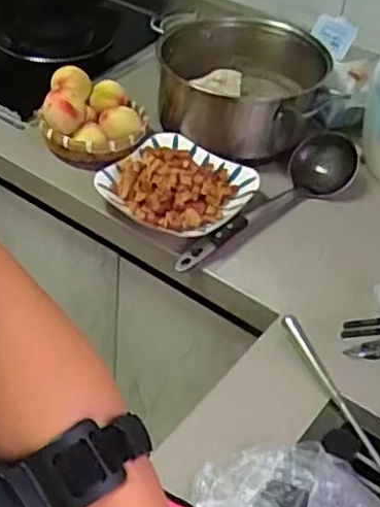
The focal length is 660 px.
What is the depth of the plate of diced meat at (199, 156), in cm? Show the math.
Edge pixels: (94, 177), (259, 184)
Physical size ≈ 22.8 cm
Apparent size = √((259 − 94)² + (184 − 177)²) = 165 px
Depth = focal length × physical size / apparent size = 660 × 22.8 / 165 = 91.2 cm
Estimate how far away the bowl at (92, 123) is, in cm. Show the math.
Edge pixels: (42, 103), (141, 140)
Physical size ≈ 15.7 cm
Apparent size = √((141 − 42)² + (140 − 103)²) = 106 px
Depth = focal length × physical size / apparent size = 660 × 15.7 / 106 = 97.8 cm
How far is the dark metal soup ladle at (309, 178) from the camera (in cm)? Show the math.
Edge pixels: (179, 257), (360, 163)
Physical size ≈ 27.9 cm
Apparent size = √((360 − 179)² + (257 − 163)²) = 204 px
Depth = focal length × physical size / apparent size = 660 × 27.9 / 204 = 90.3 cm
